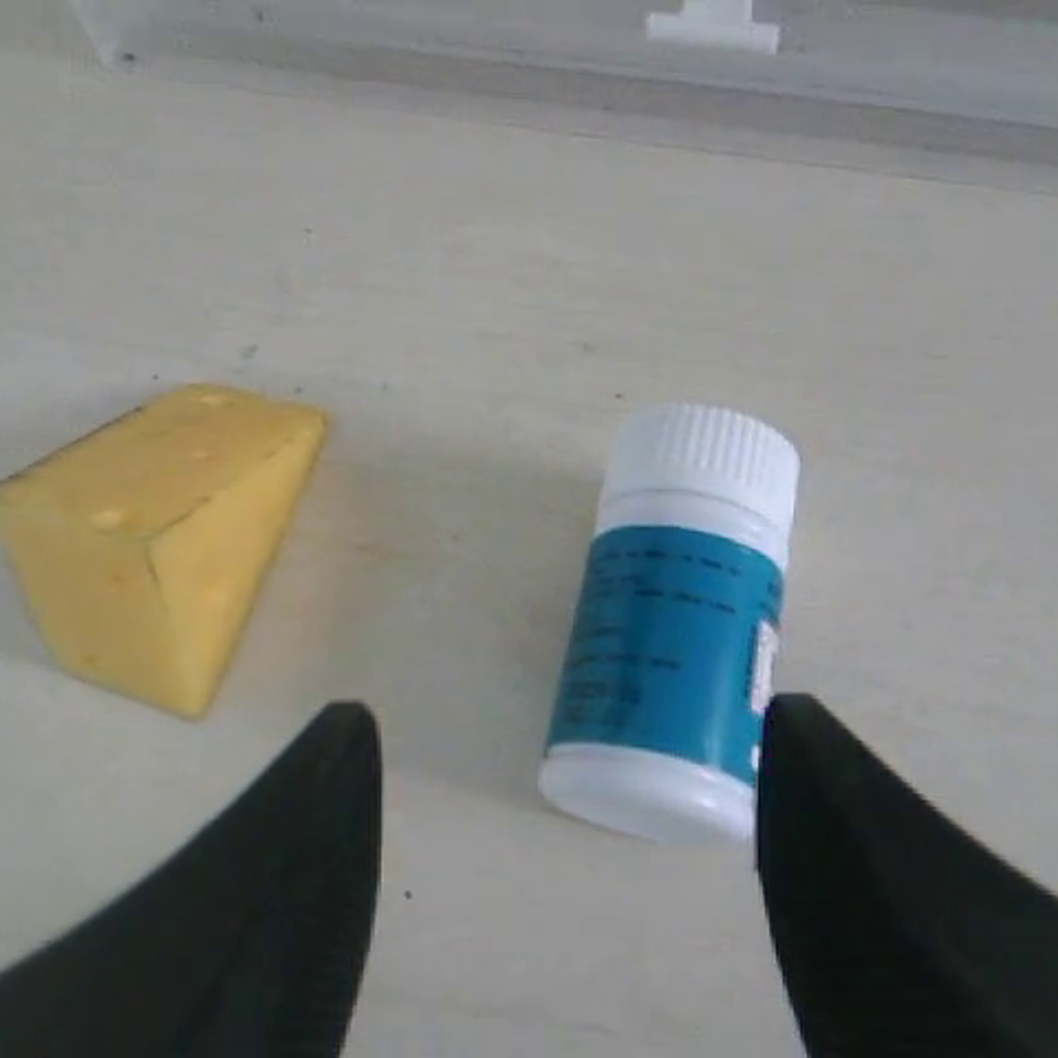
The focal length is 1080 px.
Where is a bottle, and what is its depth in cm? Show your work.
Location: (664, 677)
Edge pixels: (641, 836), (699, 406)
Size in pixels = √((699 − 641)² + (836 − 406)²) = 434 px
Real size ≈ 7.4 cm
Distance = focal length × real size ÷ size in pixels = 1080 × 7.4 ÷ 434 = 18.4 cm
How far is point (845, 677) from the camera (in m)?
0.212
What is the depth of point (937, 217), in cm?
26.2
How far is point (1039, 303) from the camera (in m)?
0.248
